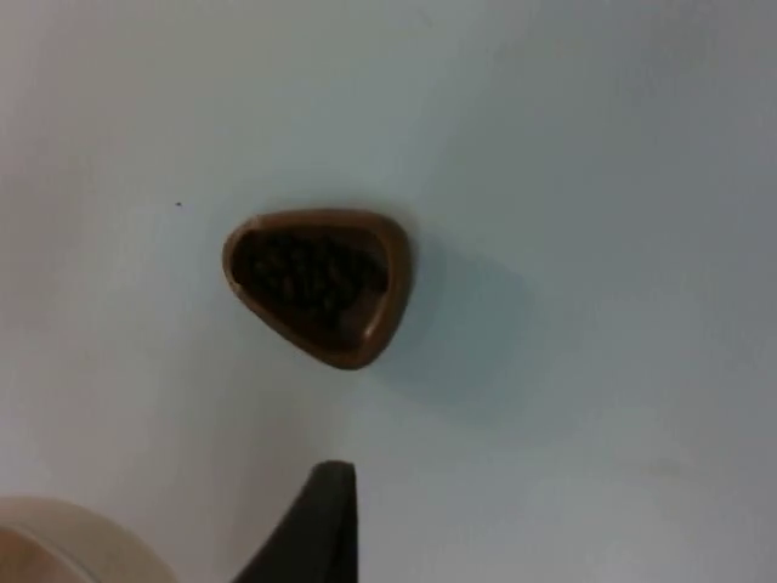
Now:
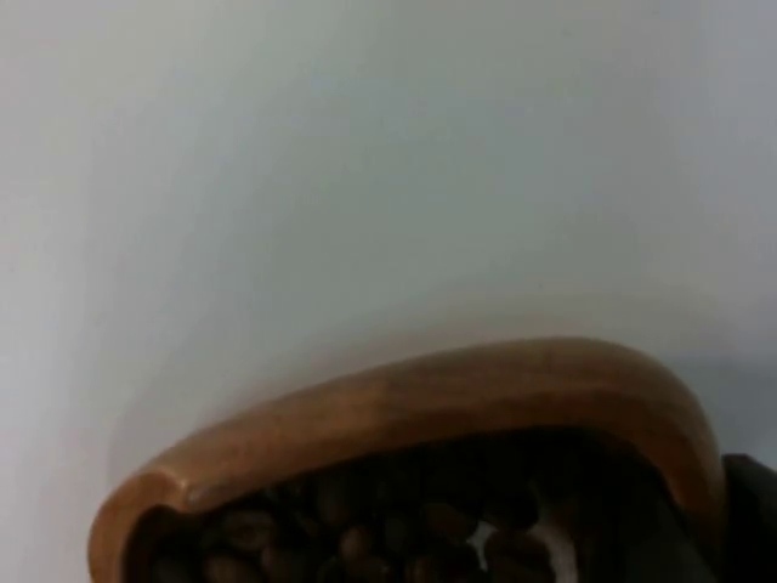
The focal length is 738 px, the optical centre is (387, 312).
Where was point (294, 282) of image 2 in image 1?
[340, 186]
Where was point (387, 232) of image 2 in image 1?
[372, 177]
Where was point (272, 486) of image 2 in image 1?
[314, 238]
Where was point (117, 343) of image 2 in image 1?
[282, 194]
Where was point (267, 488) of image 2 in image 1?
[312, 238]
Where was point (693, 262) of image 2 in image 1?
[463, 208]
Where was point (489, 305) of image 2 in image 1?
[398, 207]
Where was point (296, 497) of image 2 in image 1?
[320, 244]
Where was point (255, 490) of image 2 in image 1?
[308, 235]
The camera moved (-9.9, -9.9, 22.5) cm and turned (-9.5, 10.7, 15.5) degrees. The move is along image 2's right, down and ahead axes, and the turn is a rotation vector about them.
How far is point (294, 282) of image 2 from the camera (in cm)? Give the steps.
Same point in image 1: (340, 186)
Lens distortion: small
With the camera's turn undone = (340, 186) rotated by (9.5, -10.7, -15.5) degrees = (142, 88)
Disparity in y = 88 − 282 = -194 px
Pixels from centre = 88 − 312 = -224 px
Depth = (focal length × move down − pixels from centre × move ahead) / disparity = (738 × (-9.9) − (-224) × 22.5) / (-194) = (-7306.2 − (-5040)) / (-194) = -2266.2 / (-194) = 11.7 cm
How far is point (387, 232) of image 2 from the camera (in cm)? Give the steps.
Same point in image 1: (372, 177)
Lens distortion: small
With the camera's turn undone = (372, 177) rotated by (9.5, -10.7, -15.5) degrees = (173, 70)
Disparity in x = 173 − 387 = -214 px
Pixels from centre = 173 − 387 = -214 px
Depth = (focal length × move right − pixels from centre × move ahead) / disparity = (738 × (-9.9) − (-214) × 22.5) / (-214) = (-7306.2 − (-4815)) / (-214) = -2491.2 / (-214) = 11.6 cm
